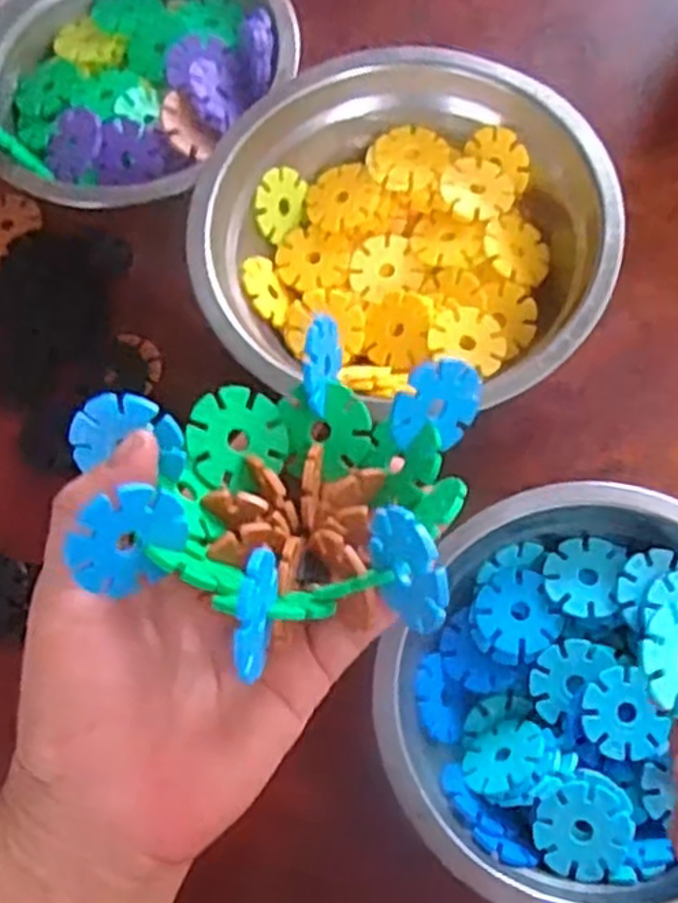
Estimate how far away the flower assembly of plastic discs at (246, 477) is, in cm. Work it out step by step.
Endpoints: (71, 423), (474, 420)
True span ≈ 11.7 cm
Apparent span = sqrt((474 - 71)^2 + (423 - 420)^2) = 403 px
Focal length ≈ 870 px
Distance = focal length * true span / apparent span = 870 * 11.7 / 403 = 25.3 cm
